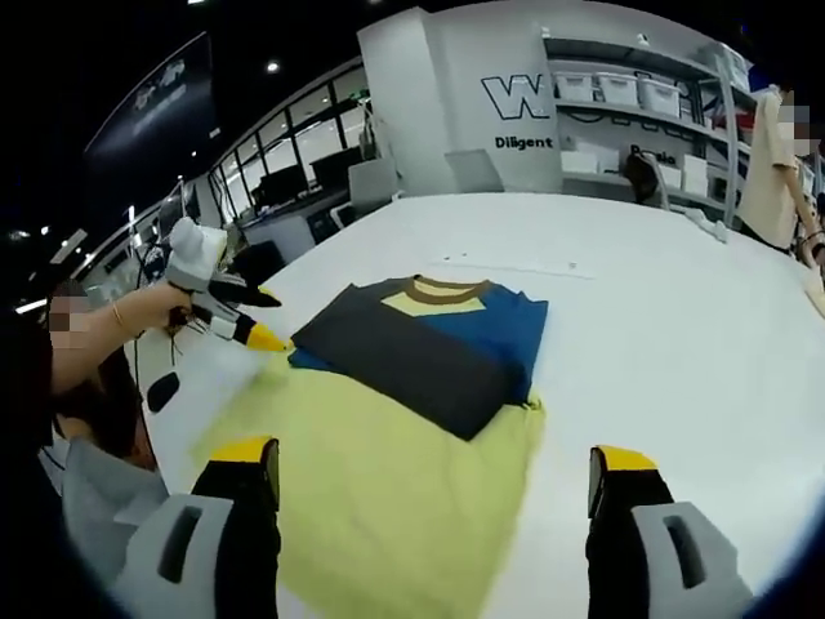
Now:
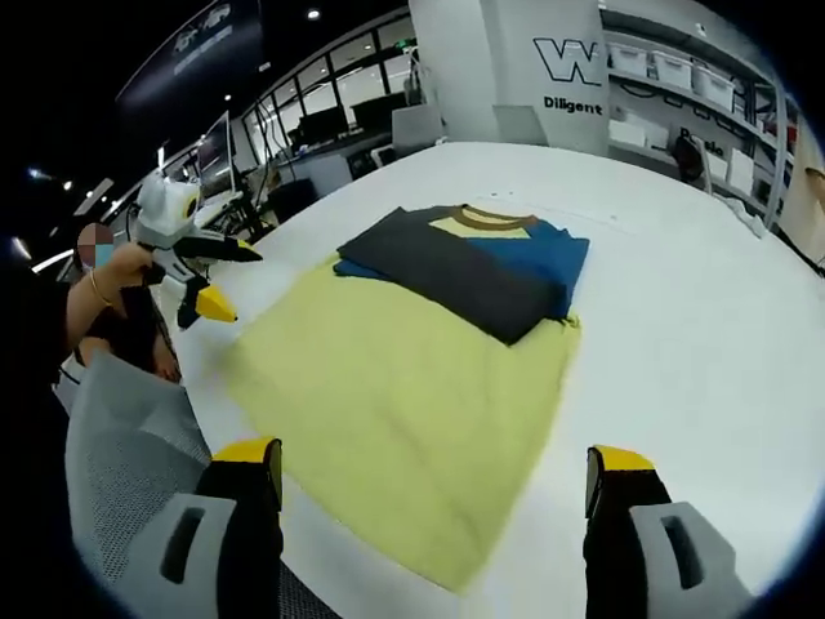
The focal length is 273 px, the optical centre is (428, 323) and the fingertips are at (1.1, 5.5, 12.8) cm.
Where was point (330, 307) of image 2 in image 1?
[288, 407]
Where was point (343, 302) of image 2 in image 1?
[300, 401]
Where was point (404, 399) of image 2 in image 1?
[367, 507]
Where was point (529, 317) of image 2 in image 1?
[486, 407]
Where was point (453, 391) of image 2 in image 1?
[415, 495]
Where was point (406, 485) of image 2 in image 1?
[381, 588]
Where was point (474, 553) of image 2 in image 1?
out of view
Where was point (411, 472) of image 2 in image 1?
[385, 577]
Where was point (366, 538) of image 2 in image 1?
out of view
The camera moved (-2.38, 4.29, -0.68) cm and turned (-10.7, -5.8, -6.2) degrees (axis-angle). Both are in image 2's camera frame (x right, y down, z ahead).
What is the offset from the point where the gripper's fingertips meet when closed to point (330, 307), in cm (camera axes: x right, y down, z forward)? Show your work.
In image 1: (288, 407)
Lens distortion: too large to triangulate
Depth ≈ 31.1 cm
Right of the camera ≈ -11.7 cm
Down from the camera ≈ -1.9 cm
Offset = (right, down, depth) − fingertips = (-11.7, -1.9, 31.1) − (1.1, 5.5, 12.8) = (-12.8, -7.4, 18.3) cm
Is that point where the fingertips would close? no
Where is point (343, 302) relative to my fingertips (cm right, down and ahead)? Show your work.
In image 1: (300, 401)
Lens distortion: too large to triangulate
Depth ≈ 31.2 cm
Right of the camera ≈ -10.1 cm
Down from the camera ≈ -2.5 cm
Offset = (right, down, depth) − fingertips = (-10.1, -2.5, 31.2) − (1.1, 5.5, 12.8) = (-11.2, -8.0, 18.4) cm
Is that point where the fingertips would close? no
